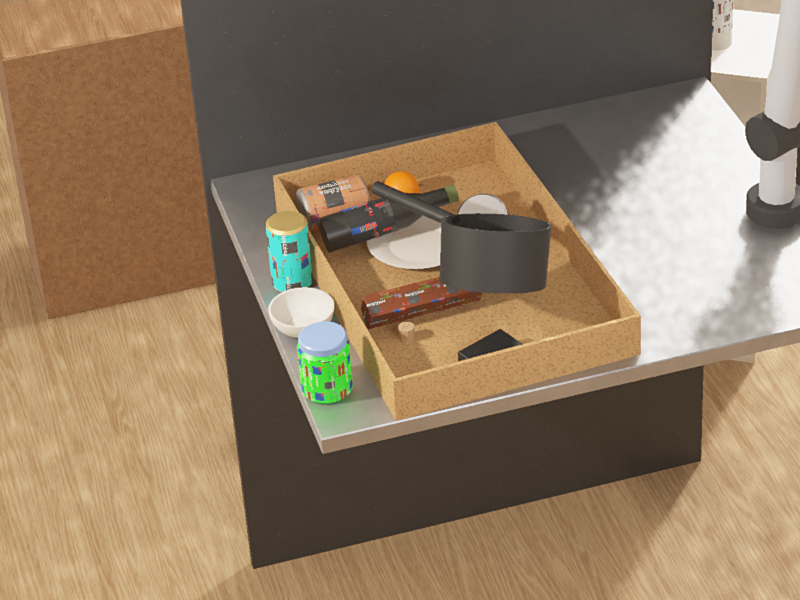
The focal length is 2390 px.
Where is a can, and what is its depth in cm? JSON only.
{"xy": [289, 251], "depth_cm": 378.8}
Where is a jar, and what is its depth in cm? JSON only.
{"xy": [324, 362], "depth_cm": 355.8}
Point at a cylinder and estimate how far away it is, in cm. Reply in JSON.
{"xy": [406, 332], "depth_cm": 370.1}
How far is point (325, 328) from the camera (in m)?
3.589
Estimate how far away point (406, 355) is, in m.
3.691
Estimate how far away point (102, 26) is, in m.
5.039
